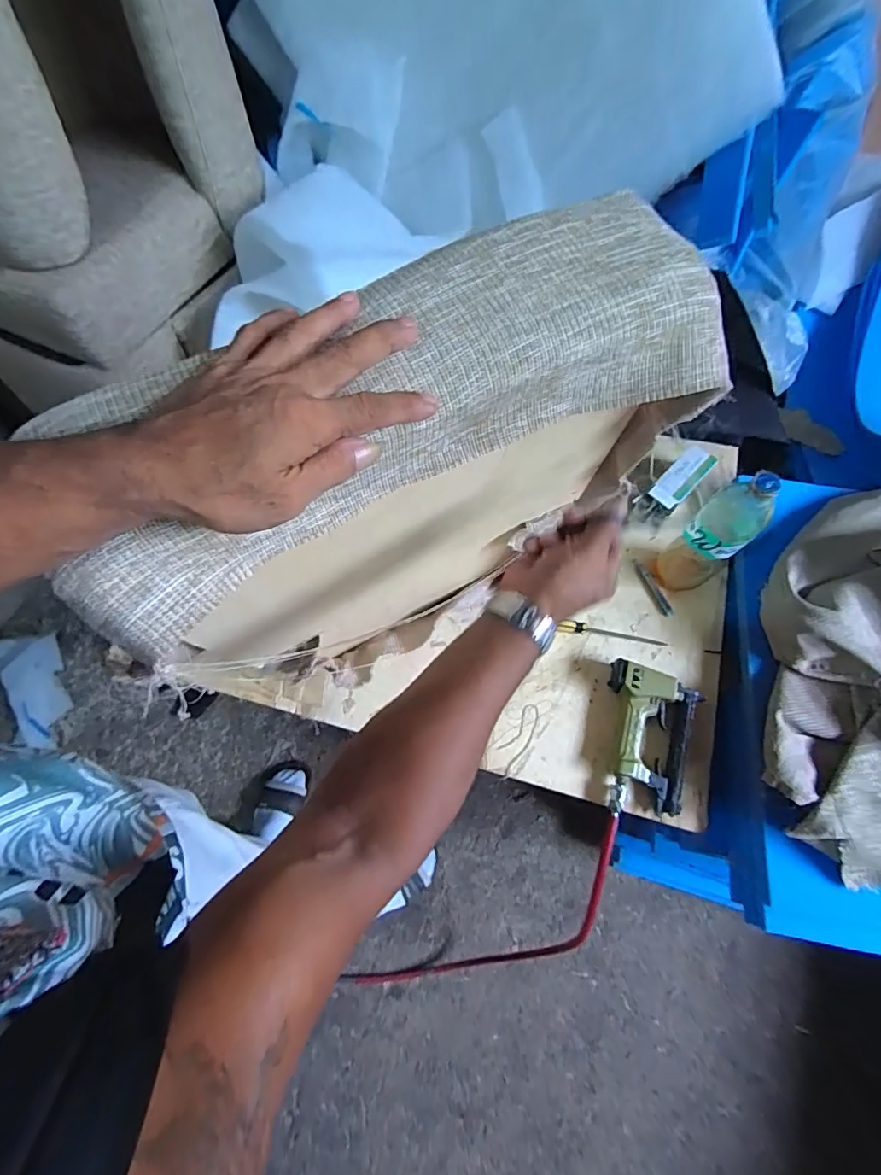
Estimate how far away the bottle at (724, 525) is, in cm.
72.3
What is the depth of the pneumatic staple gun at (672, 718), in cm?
74.5
